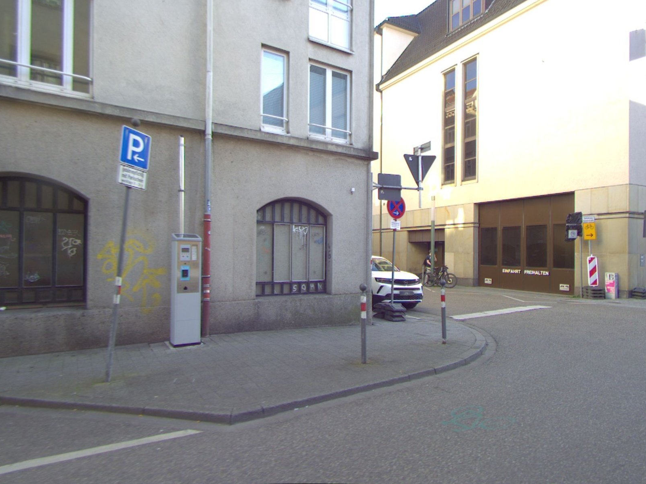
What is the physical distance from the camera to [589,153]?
15.7m

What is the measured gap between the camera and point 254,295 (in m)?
7.40

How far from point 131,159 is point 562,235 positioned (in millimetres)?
16077

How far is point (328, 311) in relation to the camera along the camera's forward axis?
26.9 feet

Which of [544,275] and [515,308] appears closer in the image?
[515,308]

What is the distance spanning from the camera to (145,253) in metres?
6.31

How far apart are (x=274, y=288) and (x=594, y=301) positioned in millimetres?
10257

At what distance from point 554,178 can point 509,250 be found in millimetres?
6185

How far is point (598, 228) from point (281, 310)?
1381cm

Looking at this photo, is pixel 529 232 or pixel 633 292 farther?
pixel 529 232

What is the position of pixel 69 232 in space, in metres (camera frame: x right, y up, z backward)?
(-3.98, 0.14, -6.11)

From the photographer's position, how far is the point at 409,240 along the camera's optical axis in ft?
81.8

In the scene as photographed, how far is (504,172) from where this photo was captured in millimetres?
18896

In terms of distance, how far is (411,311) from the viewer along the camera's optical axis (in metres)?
10.6

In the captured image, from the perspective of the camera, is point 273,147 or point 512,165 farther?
point 512,165

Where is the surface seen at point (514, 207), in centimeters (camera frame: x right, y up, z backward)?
(895, 156, -1893)

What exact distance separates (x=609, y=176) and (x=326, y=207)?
41.4 ft

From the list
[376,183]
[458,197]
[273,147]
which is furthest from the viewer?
[458,197]

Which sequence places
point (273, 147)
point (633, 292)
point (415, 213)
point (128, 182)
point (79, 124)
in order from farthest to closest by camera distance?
point (415, 213) > point (633, 292) > point (273, 147) > point (79, 124) > point (128, 182)

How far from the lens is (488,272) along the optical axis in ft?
65.8

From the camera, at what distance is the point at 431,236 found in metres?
20.3

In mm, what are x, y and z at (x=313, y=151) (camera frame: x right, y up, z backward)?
(-212, 1765, -8119)

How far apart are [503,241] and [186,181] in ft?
65.4
